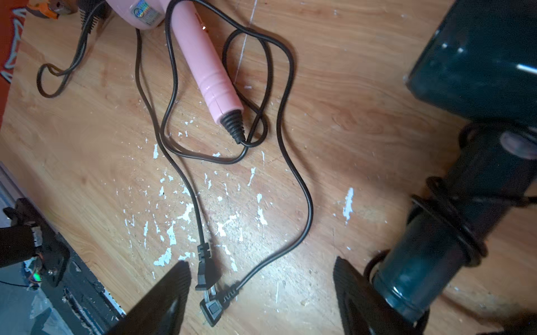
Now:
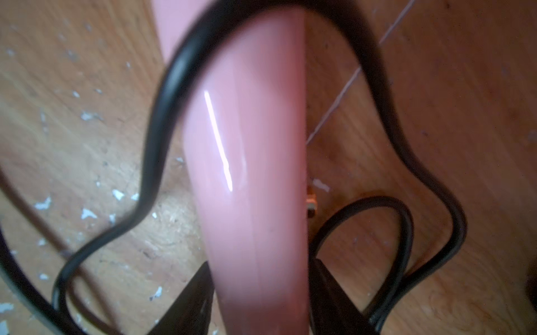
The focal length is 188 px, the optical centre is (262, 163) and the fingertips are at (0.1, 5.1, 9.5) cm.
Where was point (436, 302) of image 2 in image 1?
[339, 120]
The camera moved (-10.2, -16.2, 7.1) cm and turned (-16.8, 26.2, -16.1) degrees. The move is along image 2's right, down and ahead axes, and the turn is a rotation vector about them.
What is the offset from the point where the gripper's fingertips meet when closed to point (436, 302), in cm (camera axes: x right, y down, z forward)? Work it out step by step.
Match in image 1: (339, 120)
Lens distortion: small
Without the rotation = (339, 120) rotated by (16.8, -26.2, 16.1) degrees = (269, 75)
Disparity in y = 75 - 302 = -227 px
Pixels from centre = 75 - 163 = -88 px
Depth = (focal length × move down - pixels from centre × move ahead) / disparity = (188 × (-16.2) - (-88) × 7.1) / (-227) = (-3045.6 - (-624.8)) / (-227) = -2420.8 / (-227) = 10.7 cm
Right of the camera ≈ 9.9 cm
Down from the camera ≈ 7.4 cm
Offset = (right, down, depth) - fingertips = (9.9, 7.4, 10.7) - (0.1, 5.1, 9.5) = (9.8, 2.3, 1.2) cm
Between the fingers? no
